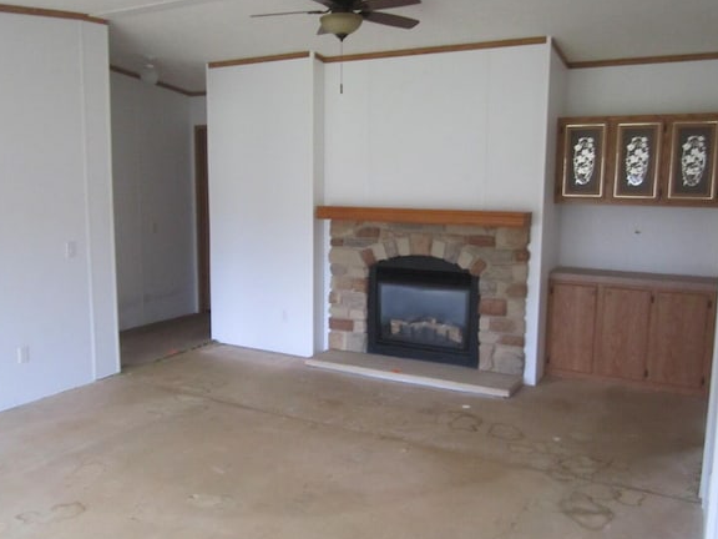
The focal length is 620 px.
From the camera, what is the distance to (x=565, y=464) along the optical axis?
3.52 metres

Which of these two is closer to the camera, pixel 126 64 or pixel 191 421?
pixel 191 421

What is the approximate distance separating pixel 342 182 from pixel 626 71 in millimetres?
2526

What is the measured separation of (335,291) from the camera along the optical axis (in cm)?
559

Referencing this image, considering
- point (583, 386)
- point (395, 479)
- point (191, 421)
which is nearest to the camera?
point (395, 479)

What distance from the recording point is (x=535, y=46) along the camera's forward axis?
185 inches

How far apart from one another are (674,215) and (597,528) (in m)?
3.23

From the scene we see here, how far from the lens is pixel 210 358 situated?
18.1 feet

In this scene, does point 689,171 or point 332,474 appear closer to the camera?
point 332,474

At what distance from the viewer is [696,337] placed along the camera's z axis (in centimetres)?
471

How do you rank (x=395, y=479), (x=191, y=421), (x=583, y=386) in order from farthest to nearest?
(x=583, y=386)
(x=191, y=421)
(x=395, y=479)

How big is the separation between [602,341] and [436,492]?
2.48 meters

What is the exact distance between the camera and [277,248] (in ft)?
18.5

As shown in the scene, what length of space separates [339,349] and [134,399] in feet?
6.18

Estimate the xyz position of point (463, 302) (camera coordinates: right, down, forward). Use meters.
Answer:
(0.86, 0.28, 5.19)

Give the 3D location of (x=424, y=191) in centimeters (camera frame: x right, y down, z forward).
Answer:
(55, -65, 523)

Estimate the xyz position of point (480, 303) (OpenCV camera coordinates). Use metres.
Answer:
(0.99, 0.28, 5.08)

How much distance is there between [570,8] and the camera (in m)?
3.96

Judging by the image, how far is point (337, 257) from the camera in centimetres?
554

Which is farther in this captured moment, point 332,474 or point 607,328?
point 607,328

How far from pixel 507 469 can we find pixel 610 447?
78 cm

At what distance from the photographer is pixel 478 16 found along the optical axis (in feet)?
13.8

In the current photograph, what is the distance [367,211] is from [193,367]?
1.97 m
